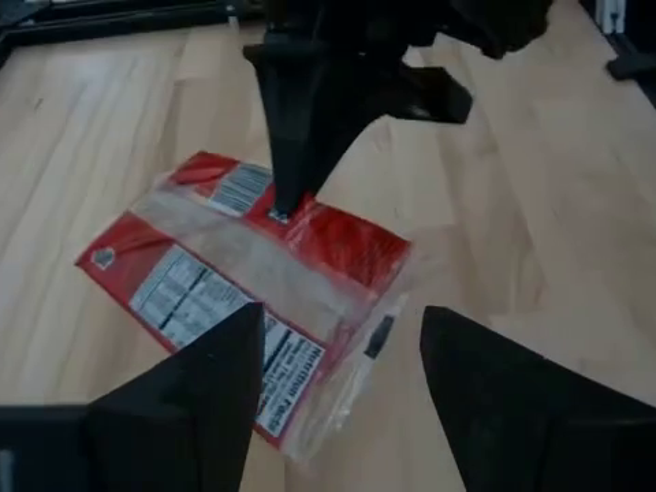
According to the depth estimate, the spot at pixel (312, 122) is eight inches from the camera.
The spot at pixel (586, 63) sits eighteen inches from the camera.
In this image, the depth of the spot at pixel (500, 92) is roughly seventeen inches.
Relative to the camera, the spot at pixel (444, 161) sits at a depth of sixteen inches.
